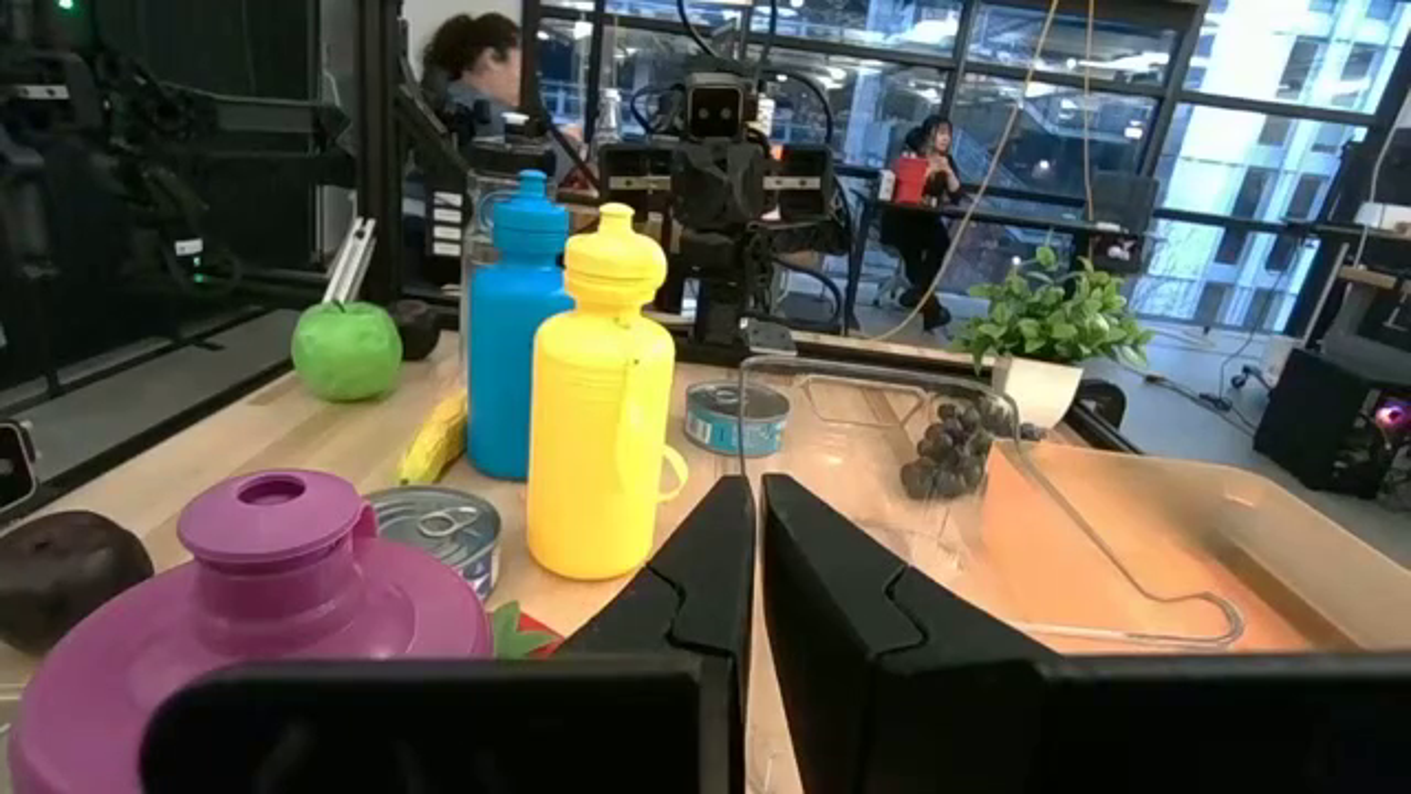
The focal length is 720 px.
The tin can at pixel 713,398: how wide? Use cm.
about 7.6 centimeters
Length of the straight line joining the tin can at pixel 713,398 and the purple bottle at pixel 296,587? Use cm.
about 49.3 centimeters
i need the depth for the tin can at pixel 713,398
Use cm.
about 58.6 centimeters
